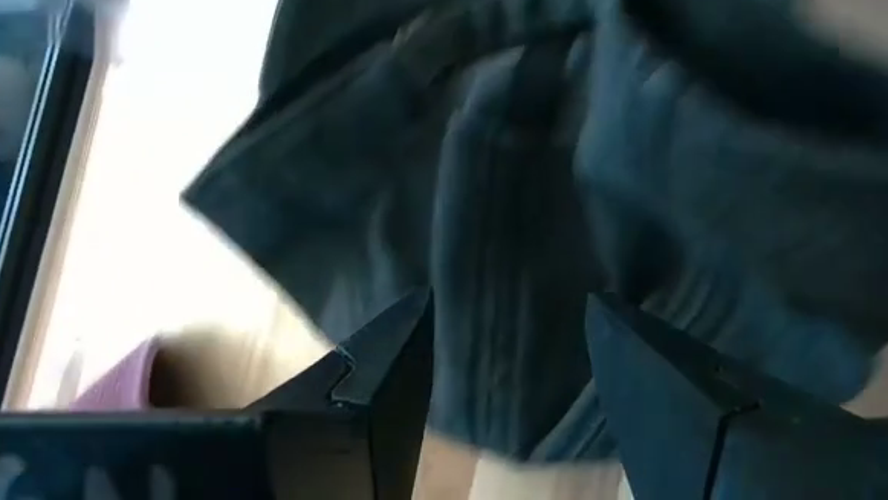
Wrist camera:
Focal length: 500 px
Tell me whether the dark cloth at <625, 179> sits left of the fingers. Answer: No.
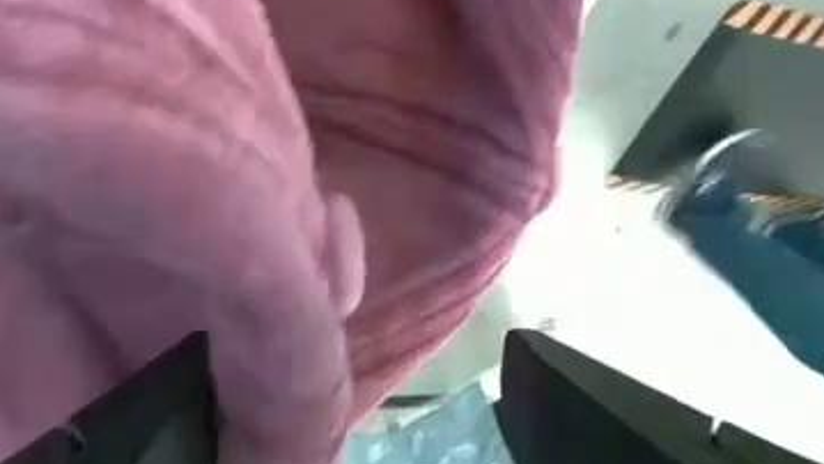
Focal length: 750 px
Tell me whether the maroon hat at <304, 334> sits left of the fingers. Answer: Yes.
